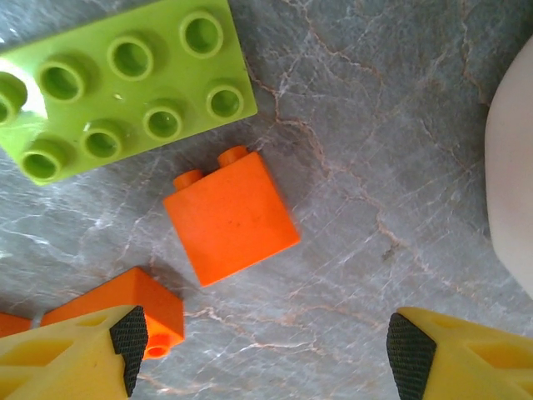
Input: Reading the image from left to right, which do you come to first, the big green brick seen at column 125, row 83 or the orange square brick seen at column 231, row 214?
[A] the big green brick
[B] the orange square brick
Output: A
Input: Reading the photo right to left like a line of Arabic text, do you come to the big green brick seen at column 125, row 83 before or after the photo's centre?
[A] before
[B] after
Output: B
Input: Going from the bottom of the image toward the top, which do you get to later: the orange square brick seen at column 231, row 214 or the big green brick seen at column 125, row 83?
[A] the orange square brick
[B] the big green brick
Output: B
